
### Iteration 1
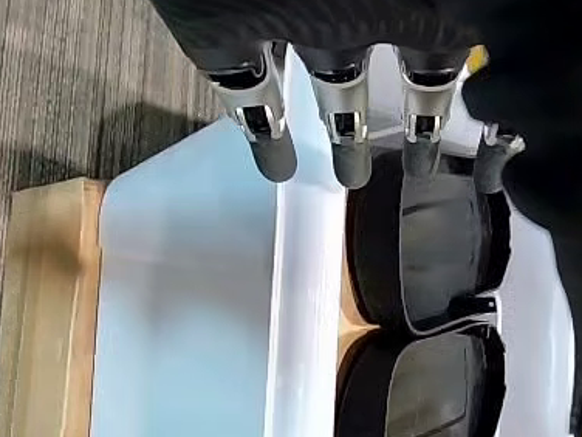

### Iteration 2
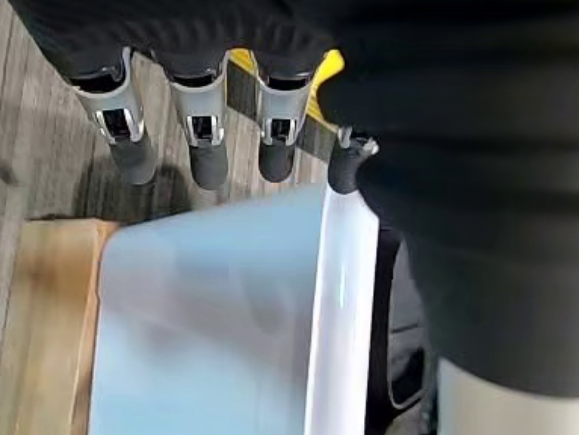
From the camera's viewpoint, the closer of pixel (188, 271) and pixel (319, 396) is pixel (319, 396).
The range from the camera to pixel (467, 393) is 6.7cm.
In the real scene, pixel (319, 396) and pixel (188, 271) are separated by 15.4cm, point to point.
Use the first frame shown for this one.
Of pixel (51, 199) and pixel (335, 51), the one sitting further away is pixel (51, 199).
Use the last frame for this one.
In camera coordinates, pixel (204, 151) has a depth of 17.6cm.
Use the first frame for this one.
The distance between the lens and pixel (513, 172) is 6.4cm.
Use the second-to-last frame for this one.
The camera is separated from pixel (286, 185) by 21.3cm.
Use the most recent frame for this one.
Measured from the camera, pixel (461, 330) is 6.5cm away.
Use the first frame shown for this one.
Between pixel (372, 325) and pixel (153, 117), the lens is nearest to pixel (372, 325).
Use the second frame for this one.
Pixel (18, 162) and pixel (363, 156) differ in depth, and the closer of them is pixel (363, 156).
